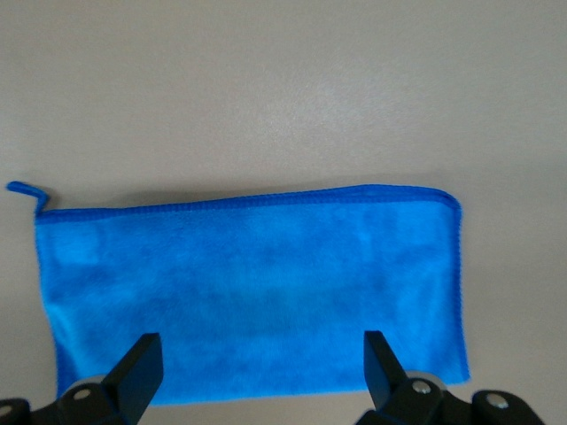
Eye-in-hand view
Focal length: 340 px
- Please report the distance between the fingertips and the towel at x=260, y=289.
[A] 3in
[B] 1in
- [A] 3in
